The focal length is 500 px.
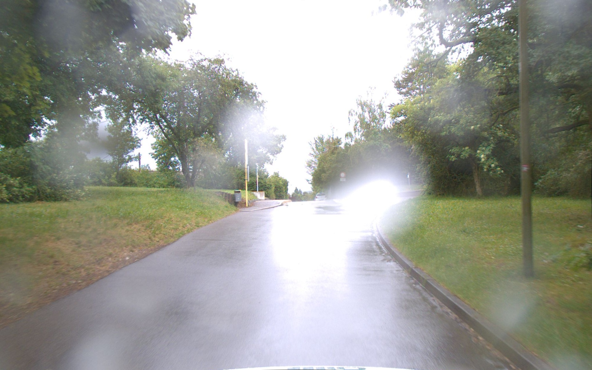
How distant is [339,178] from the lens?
52369 millimetres

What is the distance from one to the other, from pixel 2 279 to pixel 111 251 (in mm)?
2938

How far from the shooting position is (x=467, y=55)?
40.8 ft

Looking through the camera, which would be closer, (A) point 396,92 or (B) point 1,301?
(B) point 1,301

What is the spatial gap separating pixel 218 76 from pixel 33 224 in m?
16.3

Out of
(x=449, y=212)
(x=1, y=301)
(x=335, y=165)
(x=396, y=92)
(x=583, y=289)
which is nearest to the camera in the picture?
(x=583, y=289)

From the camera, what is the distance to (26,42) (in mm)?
8940

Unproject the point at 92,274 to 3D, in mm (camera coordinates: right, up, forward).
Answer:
(-3258, -1383, 7768)

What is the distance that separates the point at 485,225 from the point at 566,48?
4.07 m

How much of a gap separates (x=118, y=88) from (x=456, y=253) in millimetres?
16554

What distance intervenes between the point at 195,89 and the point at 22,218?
18154mm

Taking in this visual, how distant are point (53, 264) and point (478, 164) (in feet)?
61.0

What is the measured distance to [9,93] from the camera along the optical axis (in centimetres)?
1649

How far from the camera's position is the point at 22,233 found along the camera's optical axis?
28.5ft

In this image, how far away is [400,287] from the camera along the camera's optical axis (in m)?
6.89

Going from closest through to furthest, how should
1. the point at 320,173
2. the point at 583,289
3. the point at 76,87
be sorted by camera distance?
1. the point at 583,289
2. the point at 76,87
3. the point at 320,173

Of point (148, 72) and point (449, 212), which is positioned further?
point (148, 72)

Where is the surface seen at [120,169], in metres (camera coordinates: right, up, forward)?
(-15.86, 1.05, 43.81)

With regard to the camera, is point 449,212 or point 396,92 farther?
point 396,92

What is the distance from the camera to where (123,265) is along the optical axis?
8503 millimetres

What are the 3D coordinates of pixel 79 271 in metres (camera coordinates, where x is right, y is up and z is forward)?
(-3.47, -1.34, 7.81)

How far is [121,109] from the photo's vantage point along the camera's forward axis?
2261 centimetres

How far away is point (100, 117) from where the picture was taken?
23.5 m
